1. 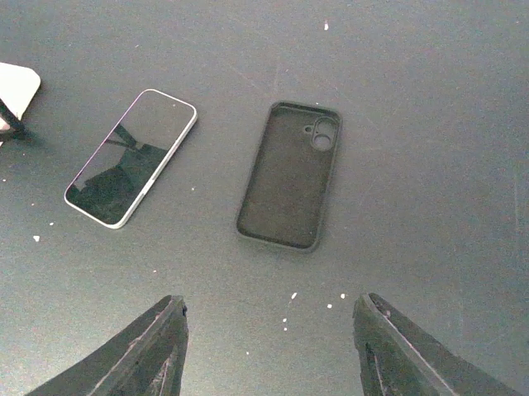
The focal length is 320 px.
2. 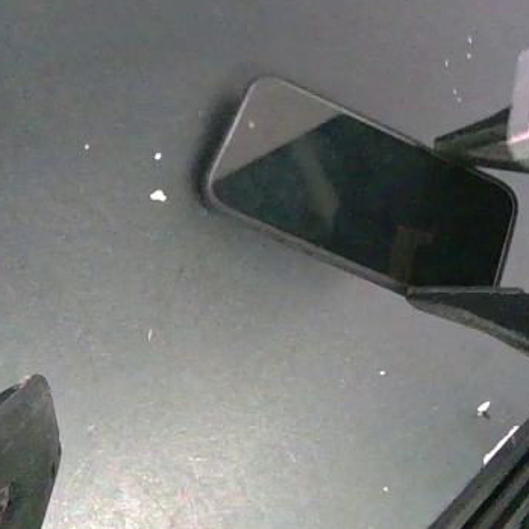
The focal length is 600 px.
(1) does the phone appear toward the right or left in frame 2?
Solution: Right
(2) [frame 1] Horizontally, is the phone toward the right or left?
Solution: Left
